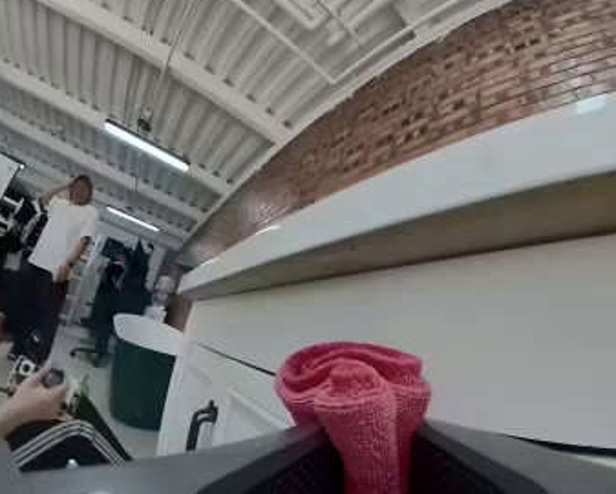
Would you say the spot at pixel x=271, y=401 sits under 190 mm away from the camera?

no

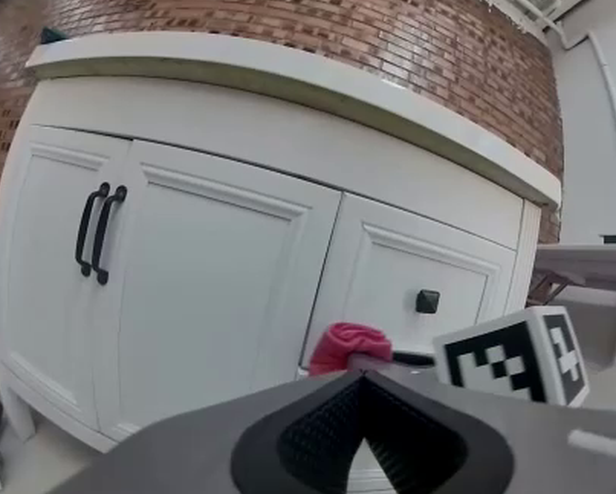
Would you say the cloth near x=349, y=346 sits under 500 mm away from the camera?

yes

